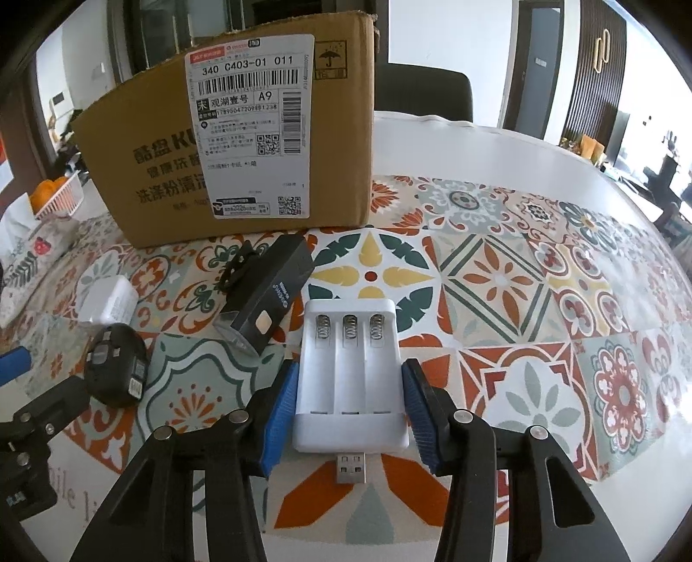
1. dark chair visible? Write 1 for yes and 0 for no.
1
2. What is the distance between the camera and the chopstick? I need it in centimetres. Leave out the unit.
Chopstick not found.
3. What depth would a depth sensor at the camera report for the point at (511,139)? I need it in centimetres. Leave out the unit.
38.8
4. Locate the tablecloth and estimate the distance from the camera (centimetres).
(541,303), 15.3 centimetres
